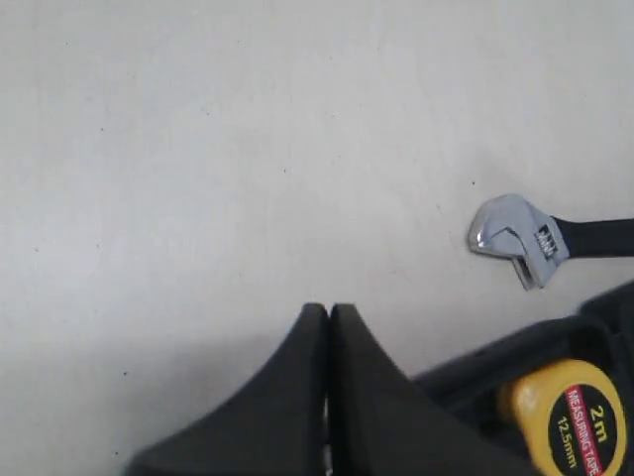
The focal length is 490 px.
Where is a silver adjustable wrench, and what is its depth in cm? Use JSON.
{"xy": [509, 228], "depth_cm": 26.2}
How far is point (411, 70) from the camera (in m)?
0.27
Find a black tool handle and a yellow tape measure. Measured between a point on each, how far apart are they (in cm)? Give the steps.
Black tool handle: at (592, 238), depth ~ 28.6 cm
Yellow tape measure: at (565, 406), depth ~ 20.8 cm
Gap across the image ~ 8.7 cm
Depth gap = 28.6 - 20.8 = 7.8 cm
Distance = sqrt(gap across the image**2 + depth gap**2) = sqrt(8.7**2 + 7.8**2) = 11.7 cm
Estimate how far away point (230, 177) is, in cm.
21.0
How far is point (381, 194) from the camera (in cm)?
24.2
